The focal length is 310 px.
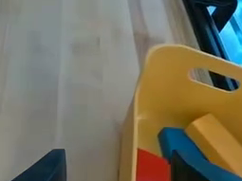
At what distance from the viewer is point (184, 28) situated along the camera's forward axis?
44.0 centimetres

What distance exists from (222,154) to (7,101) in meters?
0.18

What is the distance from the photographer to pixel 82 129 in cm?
26.2

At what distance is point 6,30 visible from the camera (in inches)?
12.03

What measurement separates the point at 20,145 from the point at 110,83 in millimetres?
118

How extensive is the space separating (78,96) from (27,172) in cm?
20.5

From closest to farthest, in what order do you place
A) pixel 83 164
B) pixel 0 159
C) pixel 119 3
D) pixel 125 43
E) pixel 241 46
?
pixel 0 159
pixel 83 164
pixel 125 43
pixel 119 3
pixel 241 46

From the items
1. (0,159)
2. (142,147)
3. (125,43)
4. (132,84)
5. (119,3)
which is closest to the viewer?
(0,159)

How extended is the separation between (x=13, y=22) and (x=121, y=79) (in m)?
0.13

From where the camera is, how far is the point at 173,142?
268 millimetres

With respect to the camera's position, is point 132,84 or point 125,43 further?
point 125,43

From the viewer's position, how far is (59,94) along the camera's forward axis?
0.28m

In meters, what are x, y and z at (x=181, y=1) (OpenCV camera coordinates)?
(0.091, -0.135, 0.491)

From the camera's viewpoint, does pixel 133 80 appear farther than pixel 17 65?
Yes

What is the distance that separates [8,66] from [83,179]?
0.410ft

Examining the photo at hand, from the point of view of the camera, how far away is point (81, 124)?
26.6cm

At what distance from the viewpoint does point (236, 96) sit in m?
0.28

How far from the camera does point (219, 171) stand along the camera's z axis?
3.43 inches

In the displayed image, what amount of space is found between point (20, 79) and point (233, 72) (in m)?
0.18

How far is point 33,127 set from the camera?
245 mm

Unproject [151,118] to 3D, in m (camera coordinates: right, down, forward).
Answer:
(0.027, 0.027, 0.288)

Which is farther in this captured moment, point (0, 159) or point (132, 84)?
point (132, 84)

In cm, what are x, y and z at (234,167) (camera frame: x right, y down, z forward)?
(9.1, 6.2, 25.4)
